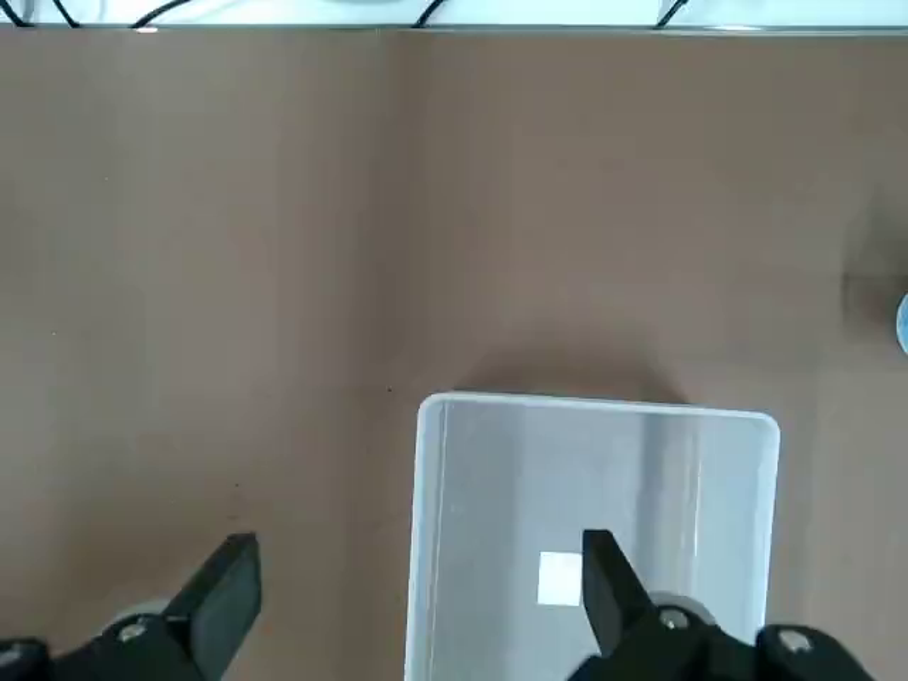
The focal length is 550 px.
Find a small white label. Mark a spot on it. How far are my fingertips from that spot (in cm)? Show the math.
Where the fingertips would meet: at (425, 535), depth ≈ 15.6 cm
Small white label: at (559, 568), depth ≈ 46.1 cm
Ahead = object depth - fingertip depth = 46.1 - 15.6 = 30.5 cm
Right of the fingertips ≈ 9.6 cm
Down from the fingertips ≈ 13.5 cm
Distance = √(ahead² + right² + down²) = √(30.5² + 9.6² + 13.5²) = 34.7 cm
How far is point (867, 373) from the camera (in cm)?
45.2
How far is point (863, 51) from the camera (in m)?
0.45
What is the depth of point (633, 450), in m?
0.46
